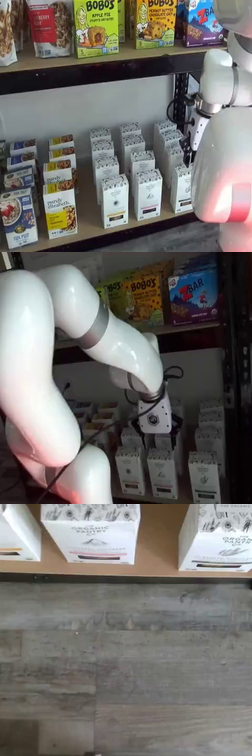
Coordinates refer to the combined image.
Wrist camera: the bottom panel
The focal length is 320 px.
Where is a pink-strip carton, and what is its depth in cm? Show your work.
Position in the image: (91, 529)
Edge pixels: (48, 532), (137, 532)
Apparent size = 137 - 48 = 89 px
Actual size ≈ 12.2 cm
Distance = focal length * actual size / apparent size = 320 * 12.2 / 89 = 43.9 cm
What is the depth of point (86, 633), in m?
0.64
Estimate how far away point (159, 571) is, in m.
0.58
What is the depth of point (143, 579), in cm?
63.1
